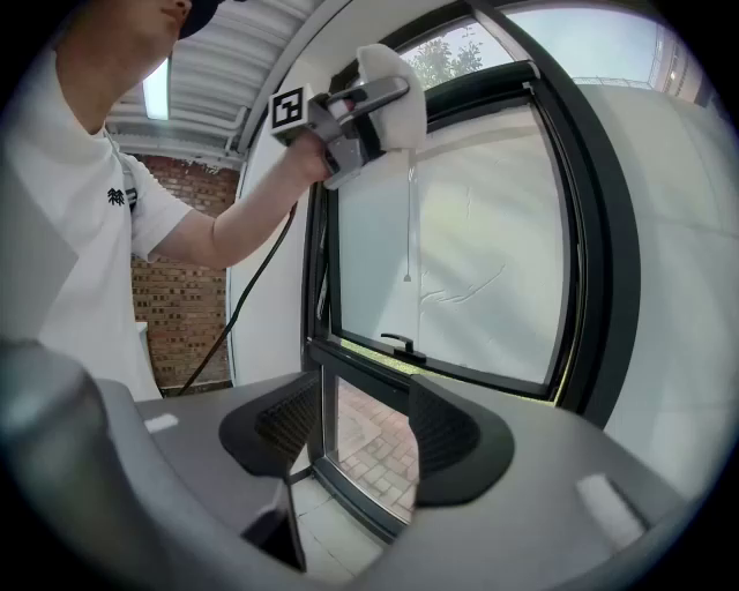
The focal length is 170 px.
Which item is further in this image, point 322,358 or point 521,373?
point 322,358

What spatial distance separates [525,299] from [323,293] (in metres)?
0.672

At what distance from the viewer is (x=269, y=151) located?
24.28 inches

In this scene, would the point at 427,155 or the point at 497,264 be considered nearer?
the point at 497,264

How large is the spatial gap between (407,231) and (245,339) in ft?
2.275

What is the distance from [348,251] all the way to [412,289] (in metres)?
0.322

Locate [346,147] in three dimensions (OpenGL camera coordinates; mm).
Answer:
(-29, 189, -190)

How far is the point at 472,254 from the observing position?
1.267ft

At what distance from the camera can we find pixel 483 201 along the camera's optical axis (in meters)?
0.352

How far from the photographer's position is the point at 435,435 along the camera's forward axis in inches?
2.53

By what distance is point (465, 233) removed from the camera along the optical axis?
0.392 m

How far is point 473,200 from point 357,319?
0.556m

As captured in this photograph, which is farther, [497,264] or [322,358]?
[322,358]

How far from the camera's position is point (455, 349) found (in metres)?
0.431

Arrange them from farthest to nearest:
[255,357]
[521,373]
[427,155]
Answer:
[255,357], [427,155], [521,373]

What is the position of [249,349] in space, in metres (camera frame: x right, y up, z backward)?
(-0.460, -0.225, -0.583)

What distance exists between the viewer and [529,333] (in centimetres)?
30.5

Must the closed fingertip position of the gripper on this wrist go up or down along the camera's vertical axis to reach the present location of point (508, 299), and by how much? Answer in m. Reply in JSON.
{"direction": "up", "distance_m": 0.034}

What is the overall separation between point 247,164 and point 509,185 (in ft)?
5.962

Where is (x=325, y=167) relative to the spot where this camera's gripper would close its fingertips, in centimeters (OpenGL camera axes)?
(-5.8, 23.5, -11.7)

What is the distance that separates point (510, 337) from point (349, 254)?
59.9 cm

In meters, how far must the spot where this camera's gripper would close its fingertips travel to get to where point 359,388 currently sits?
0.454

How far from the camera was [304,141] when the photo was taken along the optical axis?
0.628 feet

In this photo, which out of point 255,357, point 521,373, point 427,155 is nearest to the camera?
point 521,373

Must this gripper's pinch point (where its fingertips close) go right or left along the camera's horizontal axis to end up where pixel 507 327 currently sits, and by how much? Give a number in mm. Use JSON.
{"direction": "right", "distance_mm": 328}

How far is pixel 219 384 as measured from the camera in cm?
130.4

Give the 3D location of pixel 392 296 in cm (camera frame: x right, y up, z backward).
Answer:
(7.5, -1.6, -56.4)
